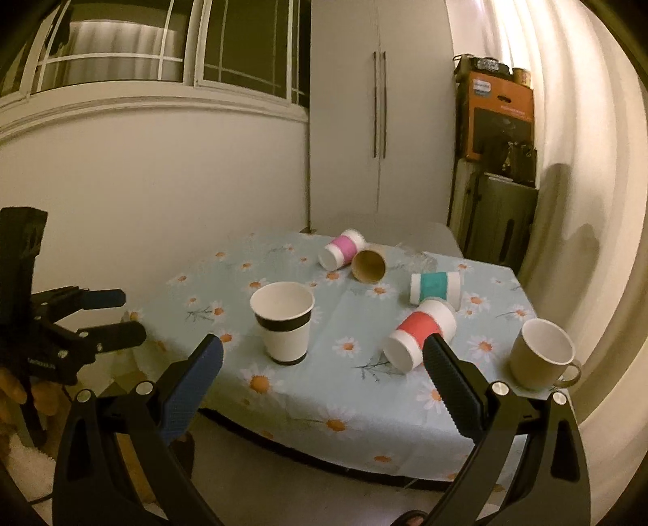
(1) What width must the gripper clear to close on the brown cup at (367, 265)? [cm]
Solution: 7.3 cm, roughly.
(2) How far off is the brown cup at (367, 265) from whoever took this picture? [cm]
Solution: It's about 49.0 cm away.
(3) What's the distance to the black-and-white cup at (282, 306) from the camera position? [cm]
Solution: It's about 27.8 cm away.
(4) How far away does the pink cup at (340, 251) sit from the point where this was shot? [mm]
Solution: Maybe 517 mm.
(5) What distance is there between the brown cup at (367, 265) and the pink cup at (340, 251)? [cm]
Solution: Just about 6.6 cm.
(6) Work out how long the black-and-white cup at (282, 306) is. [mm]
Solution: Somewhere around 105 mm.
